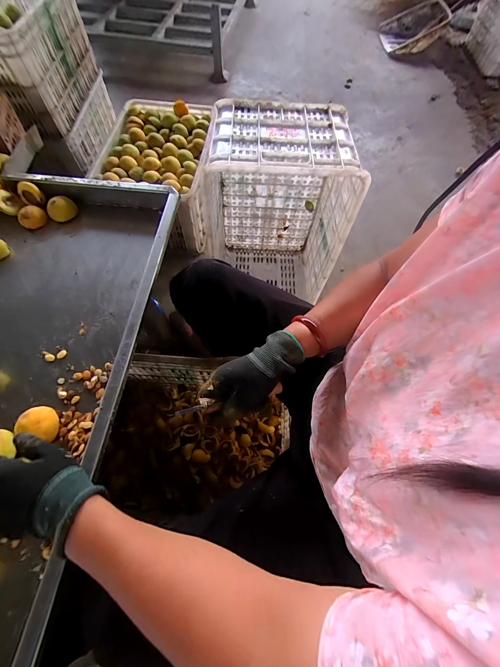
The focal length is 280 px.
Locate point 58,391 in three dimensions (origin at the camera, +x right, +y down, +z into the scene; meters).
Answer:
(-0.320, 0.097, 0.461)

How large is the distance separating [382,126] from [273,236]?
1.069m

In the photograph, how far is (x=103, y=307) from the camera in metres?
0.540

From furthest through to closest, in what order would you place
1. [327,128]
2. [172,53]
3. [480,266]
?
[172,53] → [327,128] → [480,266]

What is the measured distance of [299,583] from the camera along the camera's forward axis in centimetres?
24.5

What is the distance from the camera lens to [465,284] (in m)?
0.212

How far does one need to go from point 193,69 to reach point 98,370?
2.087 meters

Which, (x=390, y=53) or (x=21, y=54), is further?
(x=390, y=53)

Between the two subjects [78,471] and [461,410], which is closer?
[461,410]

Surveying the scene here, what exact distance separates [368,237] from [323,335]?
0.923 m

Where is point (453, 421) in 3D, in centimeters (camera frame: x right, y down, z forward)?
(14.9, 6.4, 20.3)

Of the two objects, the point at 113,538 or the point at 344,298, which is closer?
the point at 113,538

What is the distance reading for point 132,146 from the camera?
97.2 centimetres

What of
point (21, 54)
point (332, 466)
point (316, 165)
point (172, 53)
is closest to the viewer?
point (332, 466)

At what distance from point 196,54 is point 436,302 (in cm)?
214.2

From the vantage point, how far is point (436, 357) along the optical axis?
0.237m

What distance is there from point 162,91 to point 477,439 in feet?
8.381

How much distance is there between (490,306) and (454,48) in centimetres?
269.0

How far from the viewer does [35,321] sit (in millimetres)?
513

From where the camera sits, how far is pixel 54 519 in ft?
0.854

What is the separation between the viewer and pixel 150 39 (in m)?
1.641

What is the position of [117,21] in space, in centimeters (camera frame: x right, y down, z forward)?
(-74.0, -174.8, 154.8)

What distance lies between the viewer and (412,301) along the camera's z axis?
0.252 m
